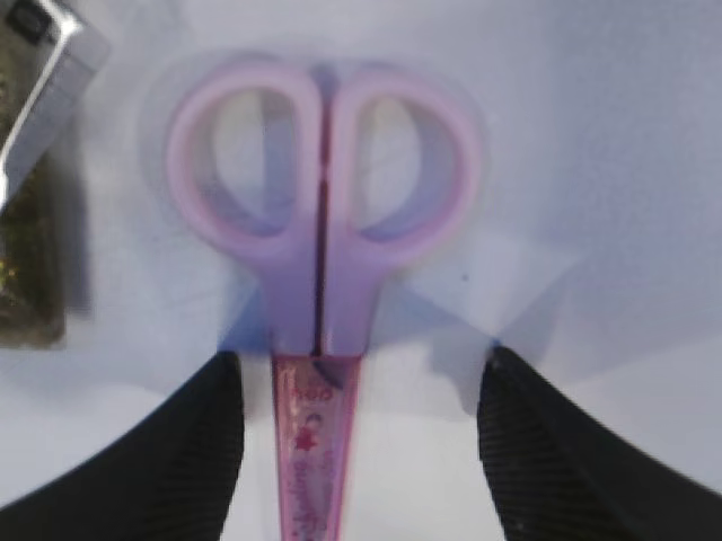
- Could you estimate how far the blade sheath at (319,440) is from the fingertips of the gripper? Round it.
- 2 cm
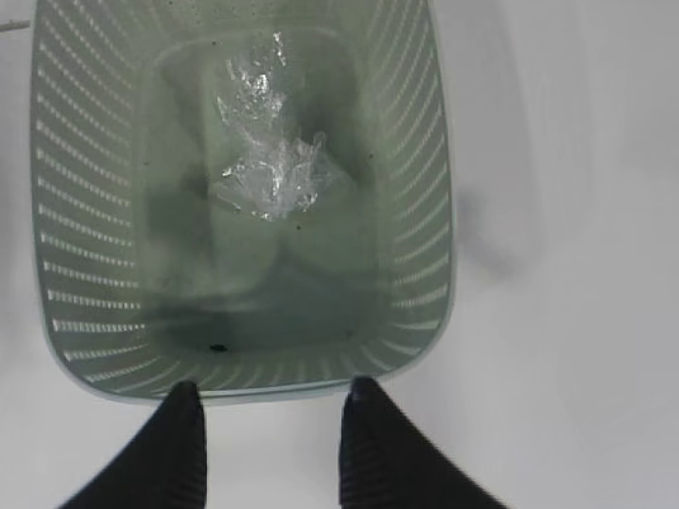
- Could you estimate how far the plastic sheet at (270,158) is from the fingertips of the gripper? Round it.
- 18 cm
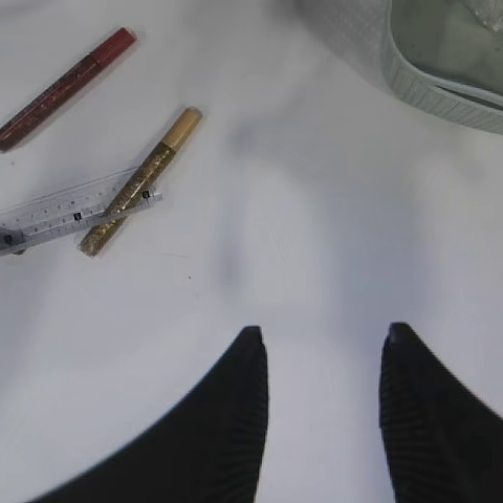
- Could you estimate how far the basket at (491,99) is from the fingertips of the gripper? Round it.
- 24 cm
